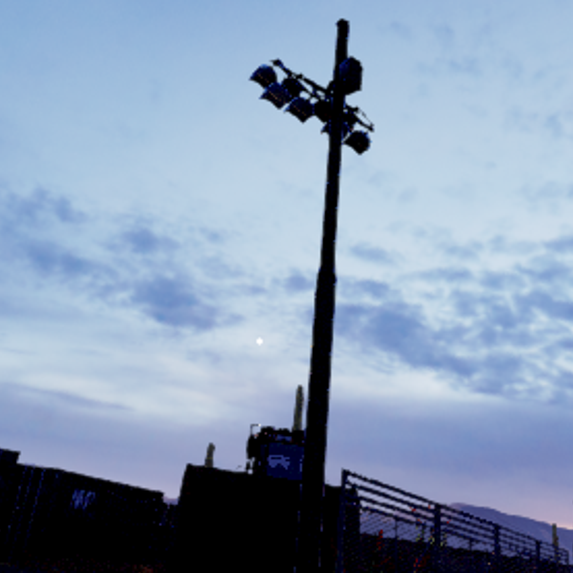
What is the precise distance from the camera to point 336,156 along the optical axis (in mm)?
12479

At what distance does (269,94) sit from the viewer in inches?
505

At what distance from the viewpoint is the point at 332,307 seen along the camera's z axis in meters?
11.6

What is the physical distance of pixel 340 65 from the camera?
1301cm

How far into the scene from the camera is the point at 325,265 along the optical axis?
11801 millimetres
